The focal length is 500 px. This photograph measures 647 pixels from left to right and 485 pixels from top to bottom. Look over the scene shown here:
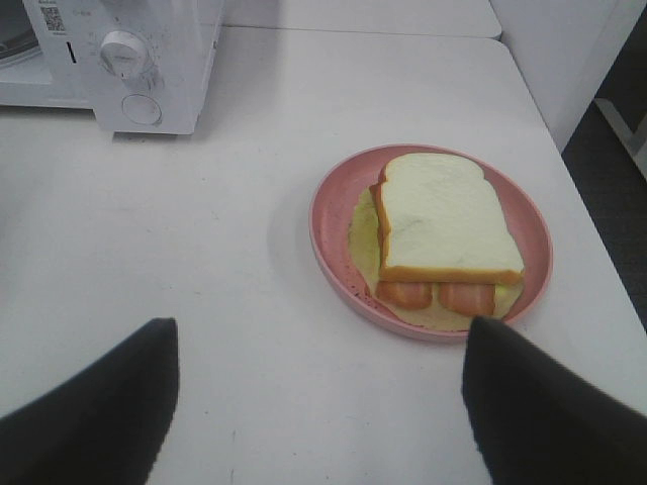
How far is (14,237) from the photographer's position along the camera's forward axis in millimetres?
440

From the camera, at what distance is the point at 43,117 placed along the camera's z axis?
1.784 feet

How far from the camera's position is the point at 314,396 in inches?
14.27

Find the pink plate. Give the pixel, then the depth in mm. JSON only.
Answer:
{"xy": [335, 237], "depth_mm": 443}

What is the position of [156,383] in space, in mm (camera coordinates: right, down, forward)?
(-34, 33, 103)

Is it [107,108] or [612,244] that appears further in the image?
[612,244]

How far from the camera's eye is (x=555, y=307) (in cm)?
42.5

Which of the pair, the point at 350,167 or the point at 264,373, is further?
the point at 350,167

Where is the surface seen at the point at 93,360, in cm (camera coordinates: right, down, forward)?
(-16.8, 10.1, 37.2)

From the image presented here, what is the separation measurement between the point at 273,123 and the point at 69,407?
1.650 feet

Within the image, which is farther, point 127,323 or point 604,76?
point 604,76

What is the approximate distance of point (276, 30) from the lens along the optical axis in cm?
69.2

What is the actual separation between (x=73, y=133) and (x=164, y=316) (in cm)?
25.3

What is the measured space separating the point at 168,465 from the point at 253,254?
0.578 feet

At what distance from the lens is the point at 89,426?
0.248 feet

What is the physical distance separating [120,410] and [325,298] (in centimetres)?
33.3

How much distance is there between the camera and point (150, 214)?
0.47 m

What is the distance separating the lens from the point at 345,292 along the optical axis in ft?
1.30

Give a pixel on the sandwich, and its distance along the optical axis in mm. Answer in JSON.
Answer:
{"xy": [446, 227], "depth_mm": 402}
